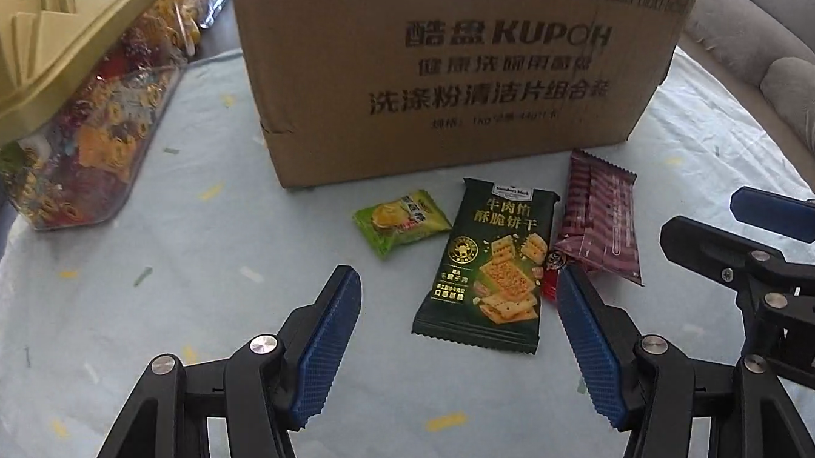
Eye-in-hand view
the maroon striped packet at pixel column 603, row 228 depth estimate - 17.3 cm.
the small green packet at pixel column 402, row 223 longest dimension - 4.0 cm.
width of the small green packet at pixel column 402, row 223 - 2.3 cm.
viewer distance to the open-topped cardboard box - 14.8 cm.
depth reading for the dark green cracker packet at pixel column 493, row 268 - 16.1 cm.
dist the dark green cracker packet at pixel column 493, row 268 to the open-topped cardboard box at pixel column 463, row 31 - 10.3 cm.
